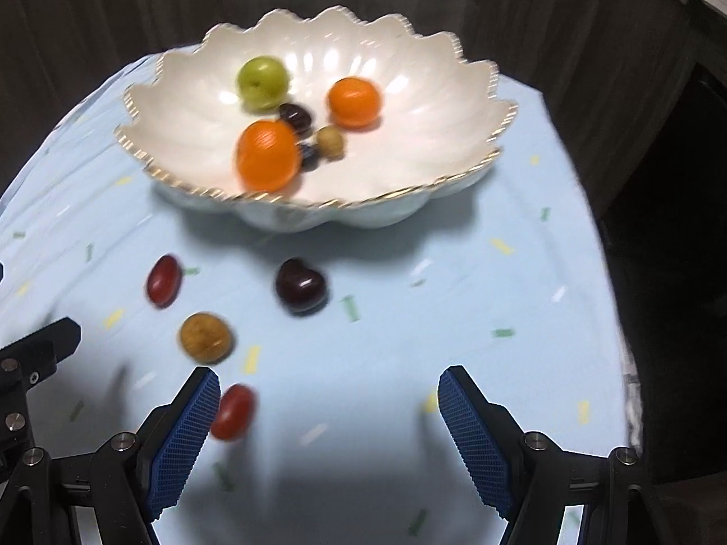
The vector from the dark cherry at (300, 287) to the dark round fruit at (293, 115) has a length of 14 cm.
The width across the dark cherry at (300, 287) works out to 3 cm.
